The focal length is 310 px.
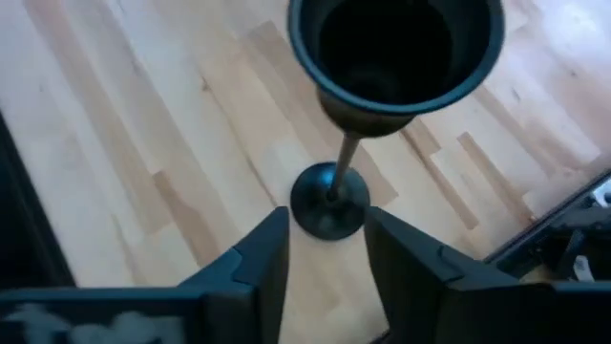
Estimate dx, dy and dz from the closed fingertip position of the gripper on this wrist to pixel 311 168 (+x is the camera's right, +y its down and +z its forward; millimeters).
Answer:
(-4, -21, 169)

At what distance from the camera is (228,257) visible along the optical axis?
6.9cm

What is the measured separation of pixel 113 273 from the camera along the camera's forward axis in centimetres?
26.8

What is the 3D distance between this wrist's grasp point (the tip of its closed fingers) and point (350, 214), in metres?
0.156

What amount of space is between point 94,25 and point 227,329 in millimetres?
399

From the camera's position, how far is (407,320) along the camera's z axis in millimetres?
76

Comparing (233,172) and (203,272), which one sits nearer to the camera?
(203,272)

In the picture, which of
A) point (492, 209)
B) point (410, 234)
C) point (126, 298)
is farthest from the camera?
point (492, 209)

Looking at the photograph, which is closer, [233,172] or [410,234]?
[410,234]

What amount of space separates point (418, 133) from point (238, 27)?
0.210 metres

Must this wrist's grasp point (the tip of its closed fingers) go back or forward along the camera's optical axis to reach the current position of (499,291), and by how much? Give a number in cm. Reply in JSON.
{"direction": "back", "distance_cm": 6.3}

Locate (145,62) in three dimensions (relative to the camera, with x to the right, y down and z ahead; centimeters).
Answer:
(-16.2, -11.1, 31.5)

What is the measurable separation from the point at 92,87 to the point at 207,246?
0.203 m

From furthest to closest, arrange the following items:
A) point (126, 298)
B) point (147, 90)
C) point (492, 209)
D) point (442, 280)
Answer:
point (147, 90), point (492, 209), point (442, 280), point (126, 298)

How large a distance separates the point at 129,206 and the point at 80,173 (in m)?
0.061

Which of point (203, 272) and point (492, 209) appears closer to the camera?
point (203, 272)

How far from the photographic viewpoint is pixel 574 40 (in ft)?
0.982

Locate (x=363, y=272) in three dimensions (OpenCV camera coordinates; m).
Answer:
(0.049, 0.085, 0.259)

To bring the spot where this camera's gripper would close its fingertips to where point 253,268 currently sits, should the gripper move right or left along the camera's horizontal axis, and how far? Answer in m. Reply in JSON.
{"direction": "left", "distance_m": 0.021}

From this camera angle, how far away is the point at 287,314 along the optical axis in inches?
9.98

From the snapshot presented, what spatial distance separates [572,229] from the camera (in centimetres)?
21.7

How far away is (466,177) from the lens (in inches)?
10.77

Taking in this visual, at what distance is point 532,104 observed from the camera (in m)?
0.286

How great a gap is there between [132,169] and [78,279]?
104 mm

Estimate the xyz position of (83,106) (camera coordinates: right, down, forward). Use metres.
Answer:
(-0.220, -0.064, 0.306)

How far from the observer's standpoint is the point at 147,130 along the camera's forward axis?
0.297 meters

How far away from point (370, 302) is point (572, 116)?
0.250 meters
